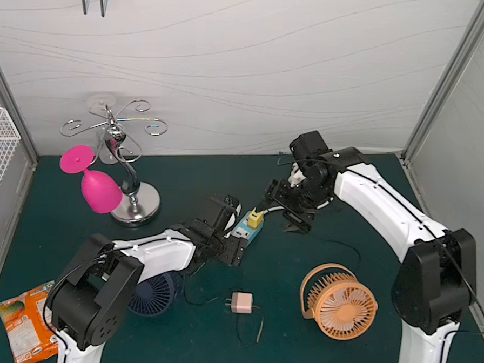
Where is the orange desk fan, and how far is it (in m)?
(342, 306), 0.823 m
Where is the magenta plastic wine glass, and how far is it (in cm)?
(101, 193), 92.7 cm
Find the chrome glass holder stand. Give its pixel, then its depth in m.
(140, 202), 1.119 m
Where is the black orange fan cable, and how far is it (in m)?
(345, 243), 1.035 m
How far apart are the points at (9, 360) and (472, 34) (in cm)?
128.9
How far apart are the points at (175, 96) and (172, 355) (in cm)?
67.2
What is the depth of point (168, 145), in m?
1.227
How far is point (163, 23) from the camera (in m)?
0.951
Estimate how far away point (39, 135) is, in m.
1.206
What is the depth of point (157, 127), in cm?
89.4
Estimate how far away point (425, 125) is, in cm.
116.4
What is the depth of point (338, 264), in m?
0.909
